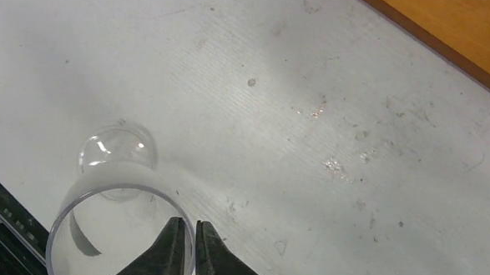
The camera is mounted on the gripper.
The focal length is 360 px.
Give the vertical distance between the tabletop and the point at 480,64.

1.8 cm

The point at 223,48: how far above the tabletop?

0.0 cm

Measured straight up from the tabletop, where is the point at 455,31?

1.9 cm

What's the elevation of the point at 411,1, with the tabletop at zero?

1.8 cm

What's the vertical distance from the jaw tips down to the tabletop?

17.3 cm

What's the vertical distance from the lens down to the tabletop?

31.6 cm

